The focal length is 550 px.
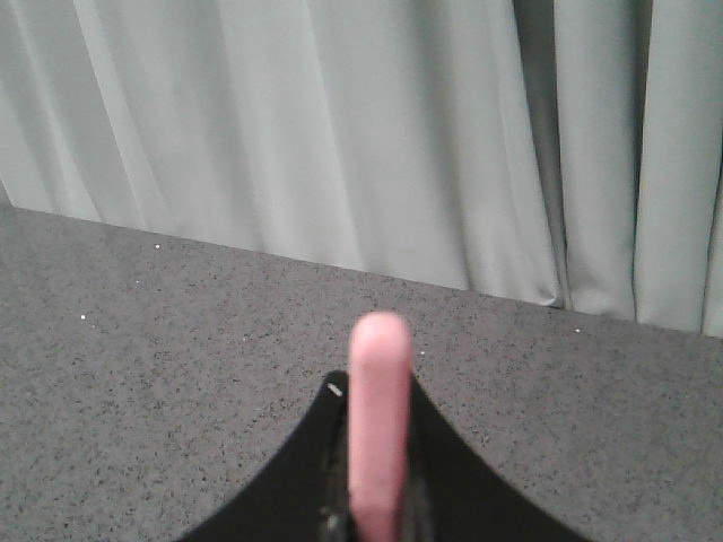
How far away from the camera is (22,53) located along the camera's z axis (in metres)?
0.675

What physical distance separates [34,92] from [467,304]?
0.595 m

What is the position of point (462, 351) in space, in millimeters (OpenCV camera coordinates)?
(88, 79, 470)

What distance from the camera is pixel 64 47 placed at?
24.92 inches

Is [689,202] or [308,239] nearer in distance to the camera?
[689,202]

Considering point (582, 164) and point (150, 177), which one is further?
point (150, 177)

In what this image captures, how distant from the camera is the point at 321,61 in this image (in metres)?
0.491

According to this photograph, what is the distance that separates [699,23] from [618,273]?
7.78 inches

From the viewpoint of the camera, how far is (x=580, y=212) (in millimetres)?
450

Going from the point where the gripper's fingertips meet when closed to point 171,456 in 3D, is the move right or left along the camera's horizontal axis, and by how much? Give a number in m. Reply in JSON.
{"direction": "left", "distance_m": 0.137}

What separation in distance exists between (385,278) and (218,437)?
0.242 meters

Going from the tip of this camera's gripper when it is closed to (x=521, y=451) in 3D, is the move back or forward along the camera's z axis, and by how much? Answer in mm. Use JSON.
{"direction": "forward", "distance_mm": 261}

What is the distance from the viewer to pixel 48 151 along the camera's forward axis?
0.756 meters

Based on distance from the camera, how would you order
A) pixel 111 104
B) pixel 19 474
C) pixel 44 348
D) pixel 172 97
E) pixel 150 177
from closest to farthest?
pixel 19 474
pixel 44 348
pixel 172 97
pixel 111 104
pixel 150 177

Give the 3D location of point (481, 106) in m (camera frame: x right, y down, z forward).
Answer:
(0.102, -0.124, 0.458)

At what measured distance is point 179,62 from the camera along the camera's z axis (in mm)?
565

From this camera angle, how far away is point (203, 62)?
0.562 metres

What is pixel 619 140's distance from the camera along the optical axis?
413 millimetres

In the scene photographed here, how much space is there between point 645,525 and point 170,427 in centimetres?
32.7

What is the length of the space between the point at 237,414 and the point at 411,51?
320mm

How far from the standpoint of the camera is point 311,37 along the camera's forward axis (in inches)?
19.64

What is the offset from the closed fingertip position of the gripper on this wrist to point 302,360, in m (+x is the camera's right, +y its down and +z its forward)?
(-0.051, 0.057, 0.363)

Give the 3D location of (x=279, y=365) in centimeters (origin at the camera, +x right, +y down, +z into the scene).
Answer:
(-6.7, 9.2, 47.7)

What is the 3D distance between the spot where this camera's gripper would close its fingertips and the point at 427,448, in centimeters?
3.6

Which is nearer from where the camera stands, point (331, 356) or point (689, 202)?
point (689, 202)

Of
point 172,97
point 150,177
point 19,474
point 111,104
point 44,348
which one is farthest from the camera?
point 150,177

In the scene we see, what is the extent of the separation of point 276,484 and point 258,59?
528 millimetres
